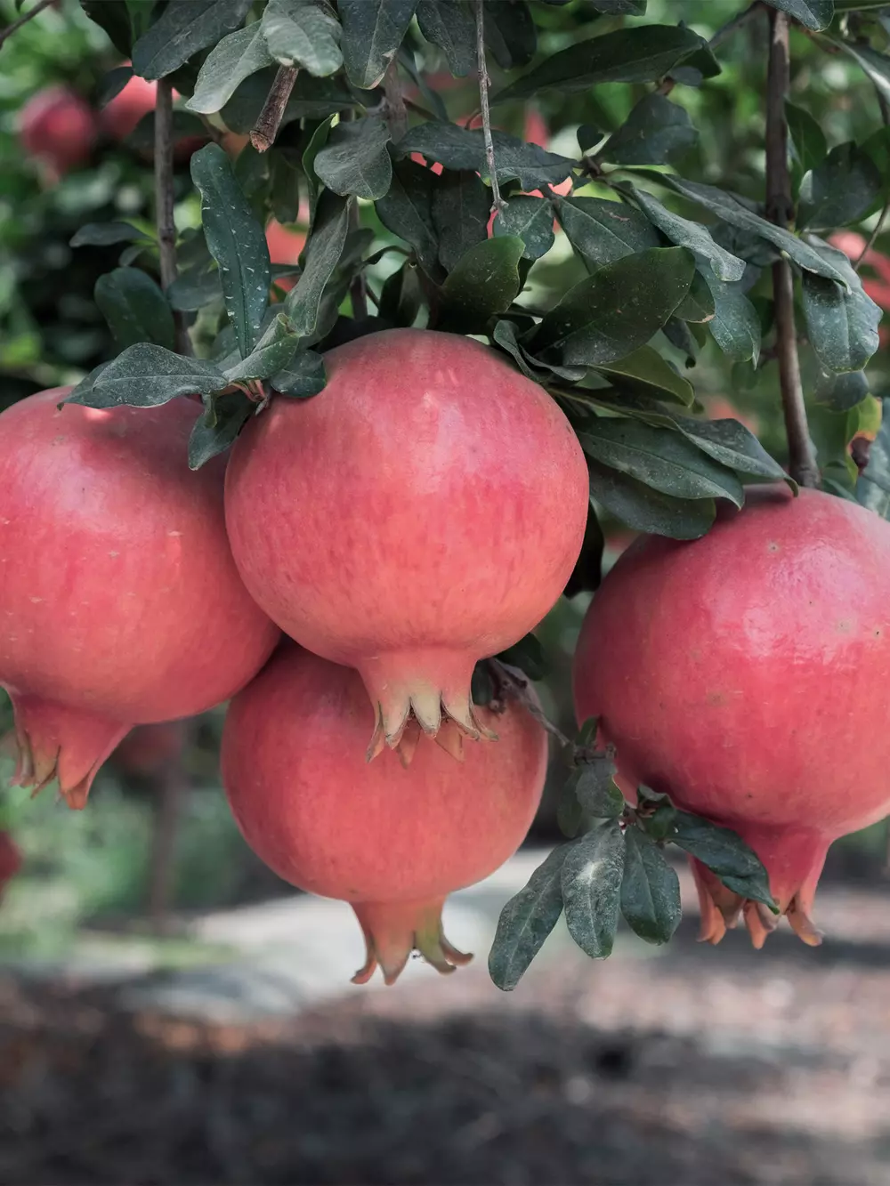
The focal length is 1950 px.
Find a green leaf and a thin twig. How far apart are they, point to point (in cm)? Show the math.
Green leaf: pixel (611, 60), depth ≈ 53.8 cm
Thin twig: pixel (781, 268), depth ≈ 56.7 cm
Gap across the image ≈ 7.4 cm
Depth gap = 56.7 - 53.8 = 2.9 cm
Total distance = √(gap across the image² + depth gap²) = √(7.4² + 2.9²) = 7.9 cm
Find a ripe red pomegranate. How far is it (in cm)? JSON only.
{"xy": [411, 519], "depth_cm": 44.2}
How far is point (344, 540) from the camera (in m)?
0.446
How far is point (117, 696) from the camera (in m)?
0.499
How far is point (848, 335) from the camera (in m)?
0.500
